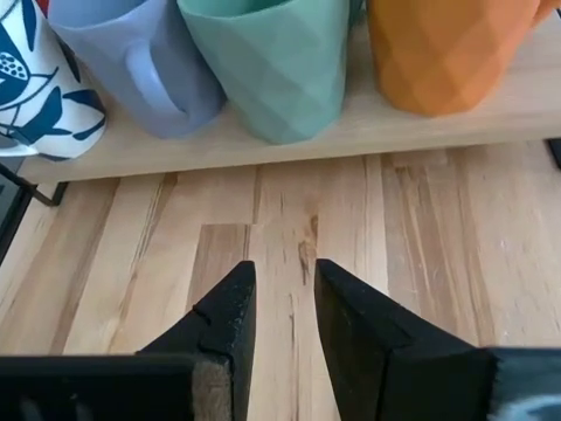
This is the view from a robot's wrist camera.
Pixel column 447, row 248 sits 24 centimetres from the camera.
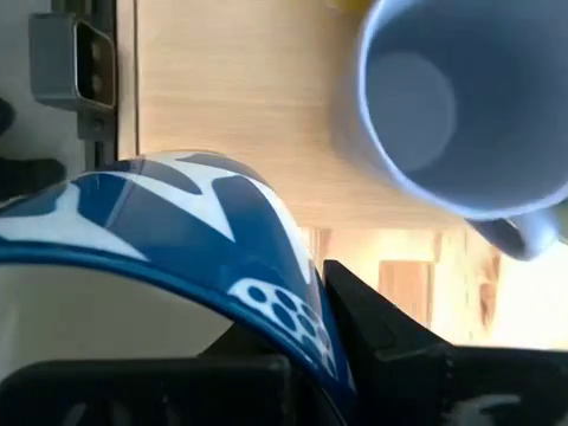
Pixel column 251, row 27 sits 21 centimetres from the camera.
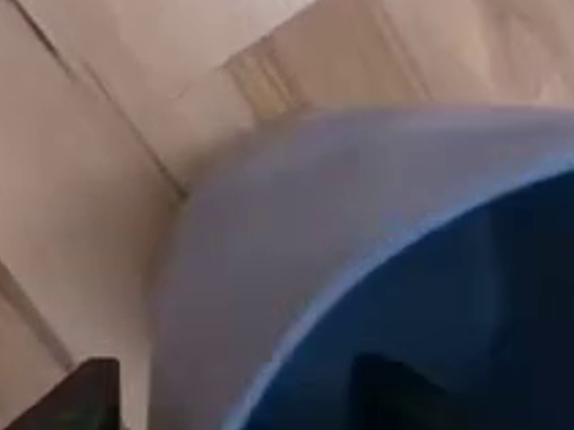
Pixel column 319, row 360 sits 17 centimetres from the camera.
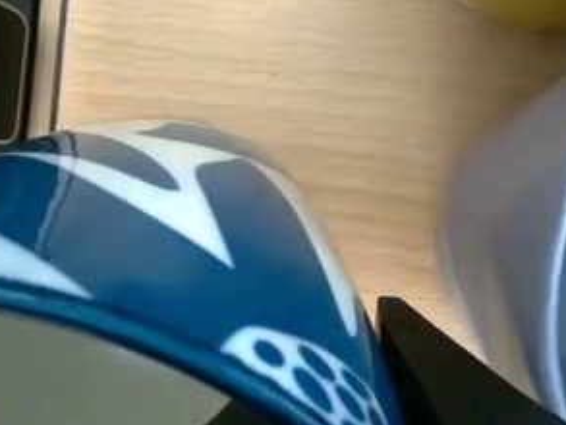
Pixel column 342, row 340 sits 8 centimetres from the camera.
